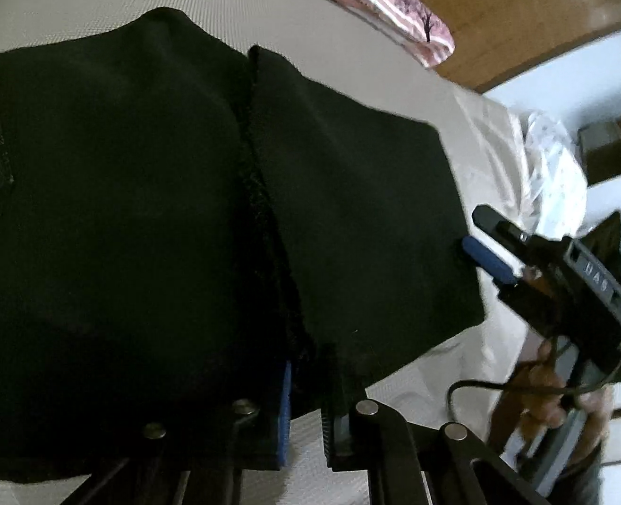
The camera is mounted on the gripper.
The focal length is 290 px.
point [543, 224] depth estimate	77.7 cm
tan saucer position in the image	not found
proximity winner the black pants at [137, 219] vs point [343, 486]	the black pants at [137, 219]
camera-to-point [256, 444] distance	6.1 cm
